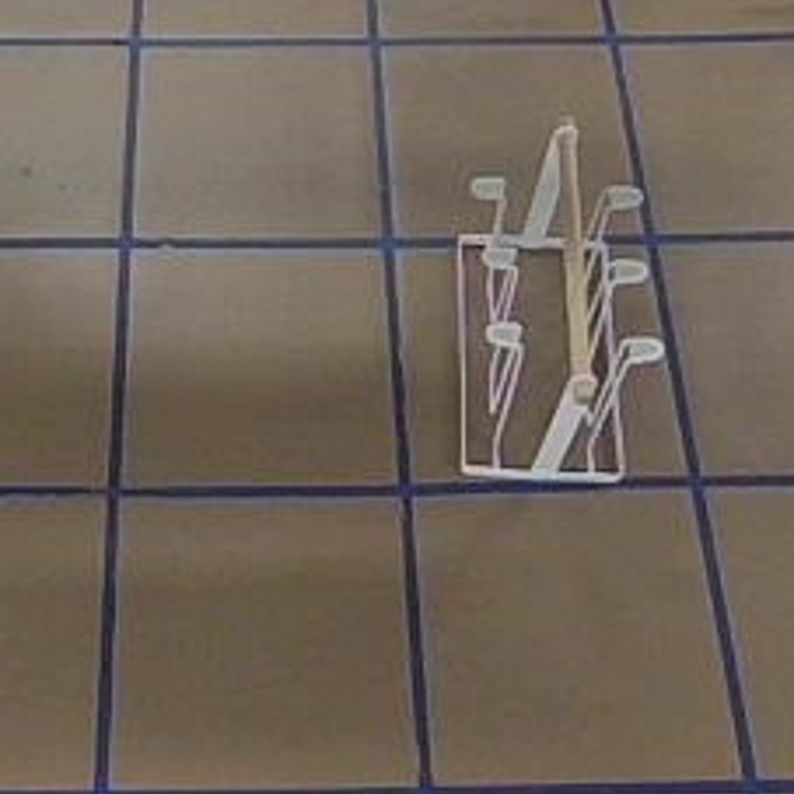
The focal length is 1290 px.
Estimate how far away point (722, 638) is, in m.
0.998
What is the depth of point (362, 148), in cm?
122.5
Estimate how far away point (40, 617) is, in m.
1.009
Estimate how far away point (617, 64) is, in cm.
127.6
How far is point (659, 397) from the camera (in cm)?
110.0
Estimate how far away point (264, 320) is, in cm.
114.5
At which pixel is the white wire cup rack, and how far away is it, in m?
(543, 362), 1.114 m
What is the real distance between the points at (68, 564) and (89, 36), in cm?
55.0
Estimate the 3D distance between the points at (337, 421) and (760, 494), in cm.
35.0
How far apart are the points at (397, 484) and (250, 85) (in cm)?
43.6
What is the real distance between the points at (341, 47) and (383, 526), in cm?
50.4
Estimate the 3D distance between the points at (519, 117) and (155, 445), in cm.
48.1
